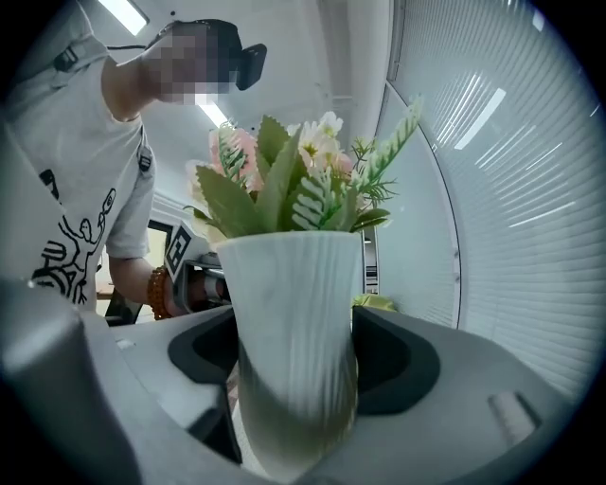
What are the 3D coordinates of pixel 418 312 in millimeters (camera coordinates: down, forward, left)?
(420, 650, -678)

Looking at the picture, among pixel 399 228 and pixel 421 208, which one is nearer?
pixel 421 208

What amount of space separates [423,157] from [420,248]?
0.495m

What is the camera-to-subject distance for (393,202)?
1.006 m

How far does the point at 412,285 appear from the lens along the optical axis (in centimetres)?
74.7

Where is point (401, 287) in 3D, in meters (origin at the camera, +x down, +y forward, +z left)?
(0.345, 0.900, -0.724)

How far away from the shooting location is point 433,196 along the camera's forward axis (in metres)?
0.535

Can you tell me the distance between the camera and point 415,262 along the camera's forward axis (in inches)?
28.70

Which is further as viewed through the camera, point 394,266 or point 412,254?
point 394,266

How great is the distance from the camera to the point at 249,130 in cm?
208.9

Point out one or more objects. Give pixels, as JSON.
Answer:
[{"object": "white ribbed vase", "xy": [298, 332]}]

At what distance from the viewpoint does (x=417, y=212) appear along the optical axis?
2.280 feet

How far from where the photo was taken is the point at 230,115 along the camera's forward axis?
174.5cm

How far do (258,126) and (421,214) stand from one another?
270.6 centimetres

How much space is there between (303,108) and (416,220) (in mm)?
2281

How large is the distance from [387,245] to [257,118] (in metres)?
2.662

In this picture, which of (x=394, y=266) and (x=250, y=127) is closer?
(x=394, y=266)

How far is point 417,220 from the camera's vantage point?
2.310 feet
